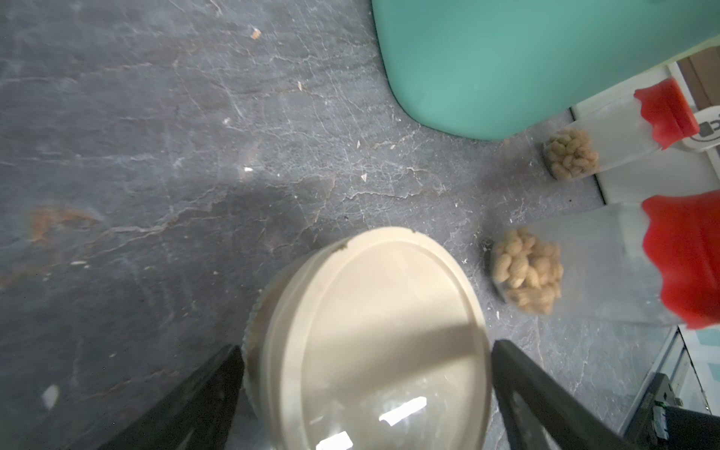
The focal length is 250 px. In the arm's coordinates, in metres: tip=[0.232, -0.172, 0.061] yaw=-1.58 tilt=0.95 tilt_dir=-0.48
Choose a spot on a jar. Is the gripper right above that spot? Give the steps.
Jar: at (643, 122)
Going straight down, the gripper lands at: (363, 360)
Error right in the picture ≈ 0.332 m
Error up in the picture ≈ 0.202 m
Picture right, in the arm's axes = (cos(yaw), sin(yaw)) = (cos(-1.58), sin(-1.58)) = (-0.009, -1.000)
Picture up, in the arm's axes = (-sin(yaw), cos(yaw)) = (1.000, -0.009)
Move = error right * picture right + error up * picture up = 0.332 * (-0.009, -1.000) + 0.202 * (1.000, -0.009) = (0.199, -0.334) m
Target = tip + move = (0.232, -0.172) + (0.199, -0.334) = (0.431, -0.506) m
Length of the move = sqrt(0.199^2 + (-0.334)^2) = 0.389 m
Lined up (within 0.02 m)? 0.389 >= 0.02, so no
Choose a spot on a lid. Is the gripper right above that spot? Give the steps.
Lid: at (376, 349)
Going straight down, the gripper lands at: (363, 360)
Error right in the picture ≈ -0.008 m, after correcting for the viewing angle (in raw pixels, the point is right of the landing spot)
Error up in the picture ≈ 0.006 m
Picture right, in the arm's axes = (cos(yaw), sin(yaw)) = (cos(-1.58), sin(-1.58)) = (-0.009, -1.000)
Picture up, in the arm's axes = (-sin(yaw), cos(yaw)) = (1.000, -0.009)
Move = error right * picture right + error up * picture up = -0.008 * (-0.009, -1.000) + 0.006 * (1.000, -0.009) = (0.006, 0.008) m
Target = tip + move = (0.232, -0.172) + (0.006, 0.008) = (0.238, -0.164) m
Length of the move = sqrt(0.006^2 + 0.008^2) = 0.010 m
Lined up (within 0.02 m)? 0.010 < 0.02, so yes
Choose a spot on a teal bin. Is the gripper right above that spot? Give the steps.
Teal bin: at (488, 64)
Going straight down, the gripper lands at: (363, 360)
Error right in the picture ≈ 0.078 m
Error up in the picture ≈ 0.157 m
Picture right, in the arm's axes = (cos(yaw), sin(yaw)) = (cos(-1.58), sin(-1.58)) = (-0.009, -1.000)
Picture up, in the arm's axes = (-sin(yaw), cos(yaw)) = (1.000, -0.009)
Move = error right * picture right + error up * picture up = 0.078 * (-0.009, -1.000) + 0.157 * (1.000, -0.009) = (0.156, -0.079) m
Target = tip + move = (0.232, -0.172) + (0.156, -0.079) = (0.388, -0.251) m
Length of the move = sqrt(0.156^2 + (-0.079)^2) = 0.175 m
Lined up (within 0.02 m)? 0.175 >= 0.02, so no
